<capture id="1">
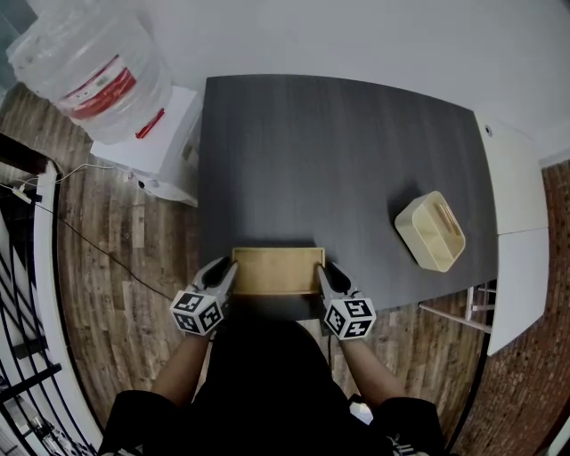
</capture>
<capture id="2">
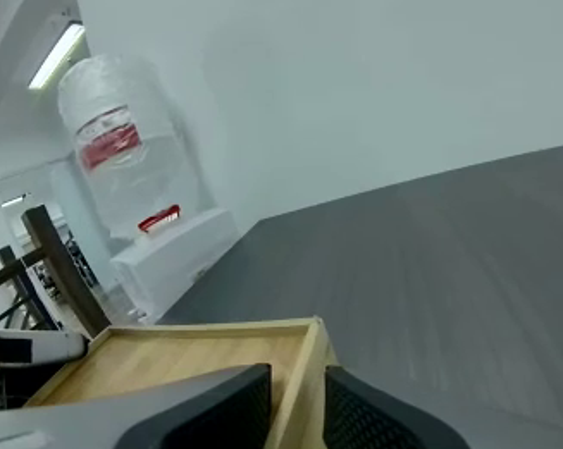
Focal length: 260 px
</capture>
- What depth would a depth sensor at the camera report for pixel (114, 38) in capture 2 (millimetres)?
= 694
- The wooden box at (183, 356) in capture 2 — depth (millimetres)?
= 144
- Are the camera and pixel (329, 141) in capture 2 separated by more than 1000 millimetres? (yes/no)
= no
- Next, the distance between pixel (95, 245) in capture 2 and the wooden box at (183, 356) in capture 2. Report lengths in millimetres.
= 4782
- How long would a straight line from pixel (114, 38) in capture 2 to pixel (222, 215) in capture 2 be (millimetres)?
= 712
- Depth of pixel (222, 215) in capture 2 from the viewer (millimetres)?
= 647
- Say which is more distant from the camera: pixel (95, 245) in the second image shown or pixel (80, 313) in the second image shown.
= pixel (95, 245) in the second image shown
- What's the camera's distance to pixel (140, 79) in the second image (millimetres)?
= 540
